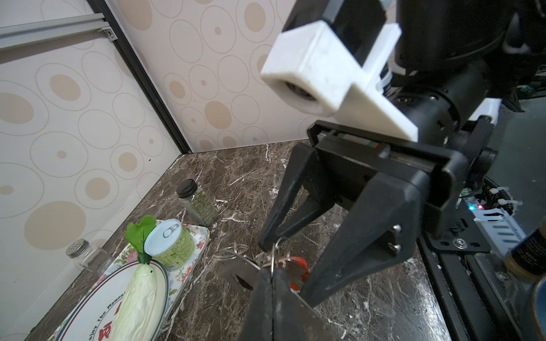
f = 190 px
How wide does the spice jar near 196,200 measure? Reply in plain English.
The spice jar near 196,200 is approximately 52 mm in width.
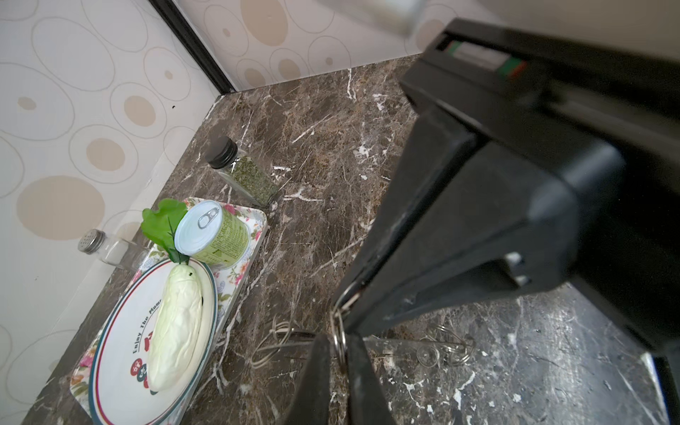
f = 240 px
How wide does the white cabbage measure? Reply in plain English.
The white cabbage is approximately 48 mm in width.
